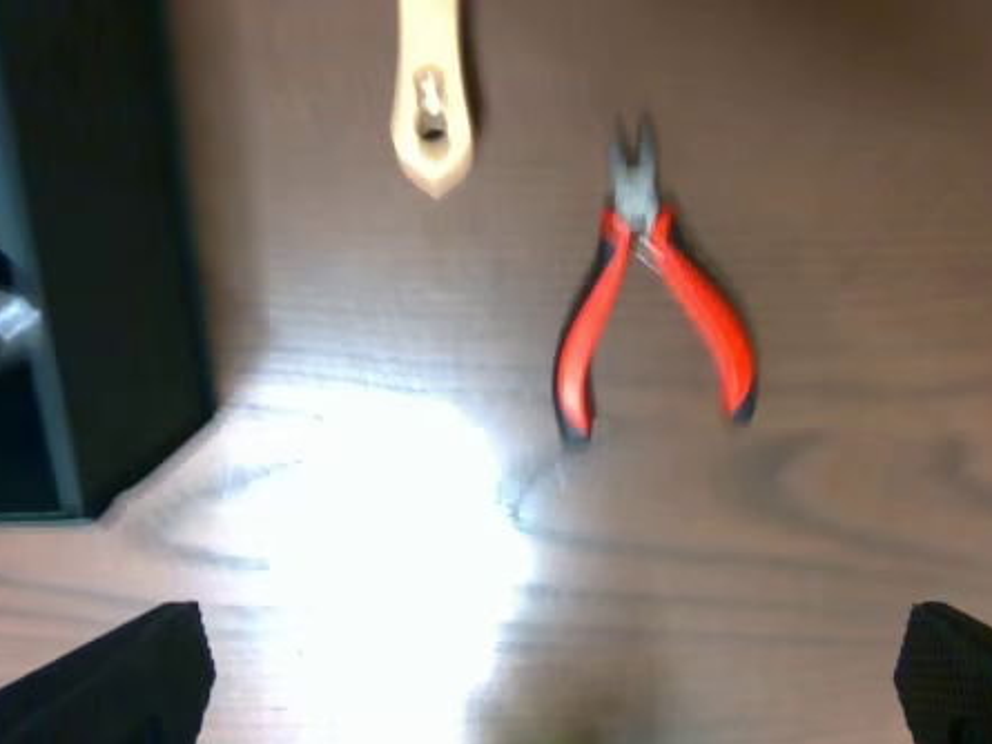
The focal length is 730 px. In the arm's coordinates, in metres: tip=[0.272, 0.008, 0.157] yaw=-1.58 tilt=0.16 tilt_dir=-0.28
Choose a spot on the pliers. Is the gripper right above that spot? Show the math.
Pliers: pixel (636, 226)
Going straight down, the gripper lands at: (530, 366)
Offset right in the picture ~ 0.036 m
Offset up in the picture ~ 0.049 m
Picture right, in the arm's axes = (cos(yaw), sin(yaw)) = (cos(-1.58), sin(-1.58)) = (-0.009, -1.000)
Picture up, in the arm's axes = (-sin(yaw), cos(yaw)) = (1.000, -0.009)
Move = offset right * picture right + offset up * picture up = 0.036 * (-0.009, -1.000) + 0.049 * (1.000, -0.009) = (0.049, -0.036) m
New position = tip + move = (0.272, 0.008) + (0.049, -0.036) = (0.321, -0.028) m
Length of the move = sqrt(0.049**2 + (-0.036)**2) = 0.061 m
Lined up (within 0.02 m)? 0.061 >= 0.02, so no
